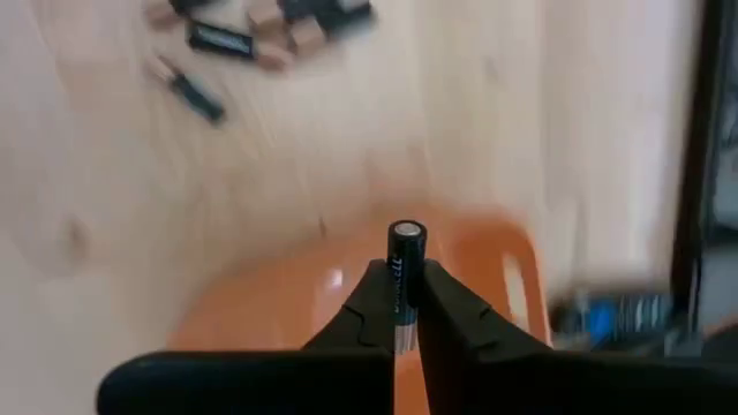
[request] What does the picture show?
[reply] A black gripper holds a battery above an orange container on a pale wooden surface, with more batteries lying nearby.
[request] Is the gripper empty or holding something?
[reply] It is holding something between its fingers.
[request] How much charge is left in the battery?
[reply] Can't tell from the photo.
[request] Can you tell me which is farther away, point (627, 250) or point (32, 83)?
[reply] point (627, 250)
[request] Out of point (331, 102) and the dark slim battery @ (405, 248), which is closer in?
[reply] the dark slim battery @ (405, 248)
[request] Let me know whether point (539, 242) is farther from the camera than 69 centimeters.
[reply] no
